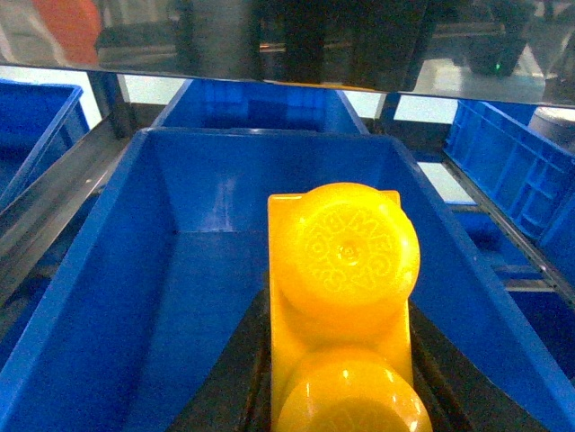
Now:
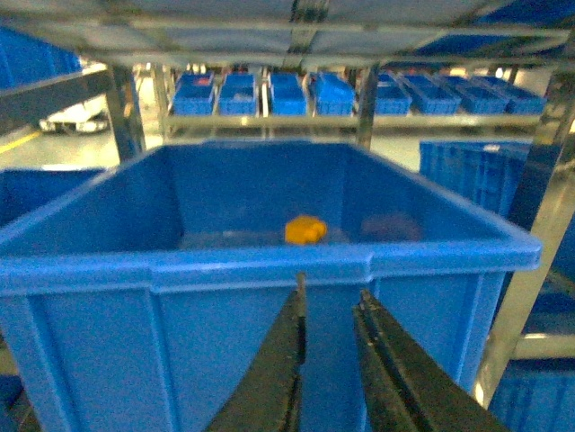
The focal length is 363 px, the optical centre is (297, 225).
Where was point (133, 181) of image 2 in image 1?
[109, 244]
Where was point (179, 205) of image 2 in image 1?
[170, 201]
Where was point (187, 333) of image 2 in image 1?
out of view
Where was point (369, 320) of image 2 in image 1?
on the gripper
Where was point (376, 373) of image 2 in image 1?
on the gripper
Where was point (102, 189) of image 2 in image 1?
[65, 317]
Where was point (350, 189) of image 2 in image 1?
hidden
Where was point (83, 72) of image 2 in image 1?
out of view
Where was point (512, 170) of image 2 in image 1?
out of view
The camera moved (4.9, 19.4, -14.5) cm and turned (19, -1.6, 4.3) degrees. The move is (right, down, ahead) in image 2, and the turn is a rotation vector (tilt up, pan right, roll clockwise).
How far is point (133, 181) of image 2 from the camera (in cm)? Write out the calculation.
In image 1: (109, 244)
Lens distortion: small
Without the rotation = (109, 244) rotated by (-19, 1.6, -4.3) degrees = (114, 386)
Shift in y = 386 - 181 = 205 px
Pixels from centre = 386 - 225 = 161 px
Depth = (focal length * move down - pixels from centre * move ahead) / shift = (363 * 19.4 - 161 * (-14.5)) / 205 = (7042.2 - (-2334.5)) / 205 = 9376.7 / 205 = 45.7 cm
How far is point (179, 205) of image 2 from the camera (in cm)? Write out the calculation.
In image 1: (170, 201)
Lens distortion: small
Without the rotation = (170, 201) rotated by (-19, 1.6, -4.3) degrees = (180, 333)
Shift in y = 333 - 205 = 128 px
Pixels from centre = 333 - 225 = 108 px
Depth = (focal length * move down - pixels from centre * move ahead) / shift = (363 * 19.4 - 108 * (-14.5)) / 128 = (7042.2 - (-1566)) / 128 = 8608.2 / 128 = 67.3 cm
